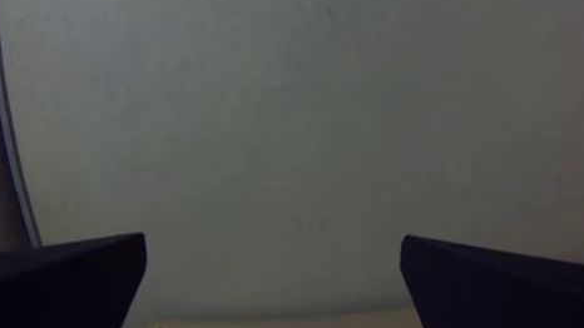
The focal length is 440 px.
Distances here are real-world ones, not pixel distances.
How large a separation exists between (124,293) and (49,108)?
1.675 feet

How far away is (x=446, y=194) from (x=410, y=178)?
55 mm

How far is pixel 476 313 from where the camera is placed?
7.4cm

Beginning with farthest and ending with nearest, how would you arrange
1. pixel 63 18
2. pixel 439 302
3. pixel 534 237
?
pixel 534 237, pixel 63 18, pixel 439 302

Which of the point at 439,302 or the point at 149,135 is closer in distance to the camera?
the point at 439,302

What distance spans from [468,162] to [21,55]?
23.49 inches

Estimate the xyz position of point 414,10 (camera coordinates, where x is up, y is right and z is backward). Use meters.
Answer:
(0.174, 0.141, -0.461)

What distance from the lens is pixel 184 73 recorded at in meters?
0.488

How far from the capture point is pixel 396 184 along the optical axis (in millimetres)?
521

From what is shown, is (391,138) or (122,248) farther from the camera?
(391,138)

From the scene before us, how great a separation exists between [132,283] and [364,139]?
43.2cm

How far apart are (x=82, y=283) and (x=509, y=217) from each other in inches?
22.32

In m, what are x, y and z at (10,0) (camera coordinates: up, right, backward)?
(0.215, -0.378, -0.462)

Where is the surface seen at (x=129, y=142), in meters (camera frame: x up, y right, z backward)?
(0.026, -0.202, -0.515)

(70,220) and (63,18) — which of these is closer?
(63,18)

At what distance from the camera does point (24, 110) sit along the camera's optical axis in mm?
507

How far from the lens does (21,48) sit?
482 mm

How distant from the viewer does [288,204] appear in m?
0.532

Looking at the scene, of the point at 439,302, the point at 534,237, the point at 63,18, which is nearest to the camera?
the point at 439,302

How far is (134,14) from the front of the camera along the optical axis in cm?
46.8

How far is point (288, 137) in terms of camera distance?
50.7 centimetres

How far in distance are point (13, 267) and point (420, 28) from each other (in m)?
0.483

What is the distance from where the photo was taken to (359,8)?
0.462 m
